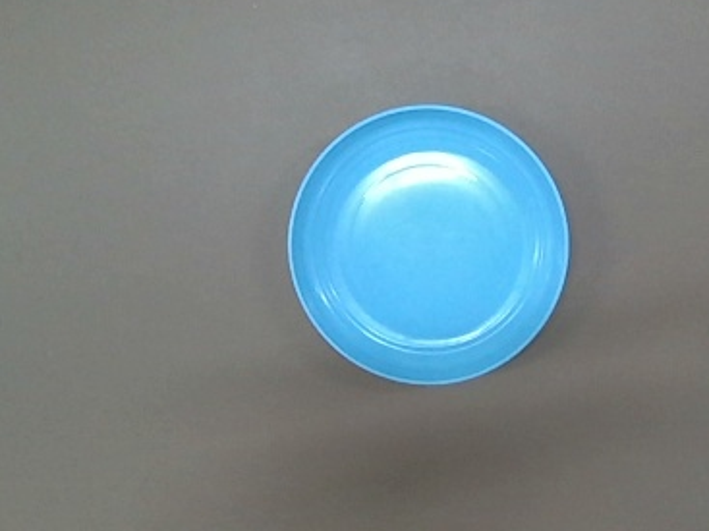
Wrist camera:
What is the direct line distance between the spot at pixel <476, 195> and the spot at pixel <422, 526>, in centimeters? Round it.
26 cm

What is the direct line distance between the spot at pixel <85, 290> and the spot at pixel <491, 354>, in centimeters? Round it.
30 cm

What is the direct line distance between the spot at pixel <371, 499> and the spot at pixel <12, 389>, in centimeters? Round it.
28 cm

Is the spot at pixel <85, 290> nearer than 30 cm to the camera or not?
Nope

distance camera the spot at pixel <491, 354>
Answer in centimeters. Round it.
53 cm

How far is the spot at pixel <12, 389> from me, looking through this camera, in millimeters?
595 mm

